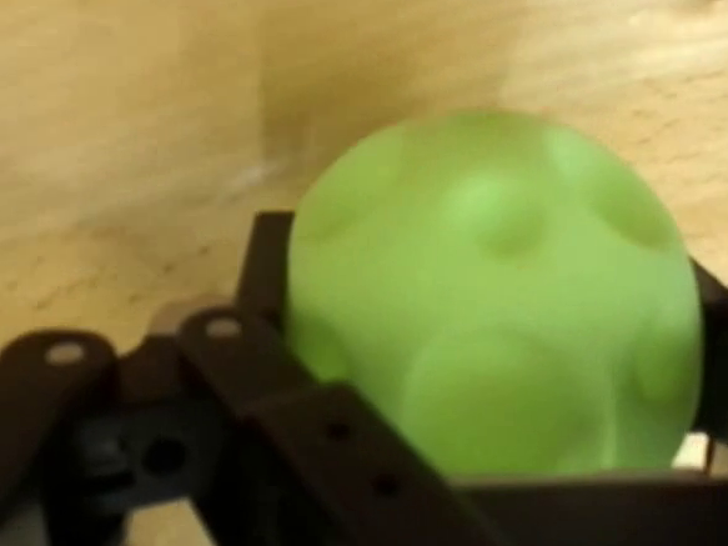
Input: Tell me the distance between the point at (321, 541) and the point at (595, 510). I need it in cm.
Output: 2.8 cm
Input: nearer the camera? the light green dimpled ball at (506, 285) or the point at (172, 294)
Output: The light green dimpled ball at (506, 285)
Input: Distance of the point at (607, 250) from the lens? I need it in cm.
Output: 12.7 cm
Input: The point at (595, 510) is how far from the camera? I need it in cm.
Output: 9.2 cm
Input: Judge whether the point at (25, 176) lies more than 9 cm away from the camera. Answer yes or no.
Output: Yes
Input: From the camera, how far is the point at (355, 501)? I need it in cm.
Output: 8.1 cm
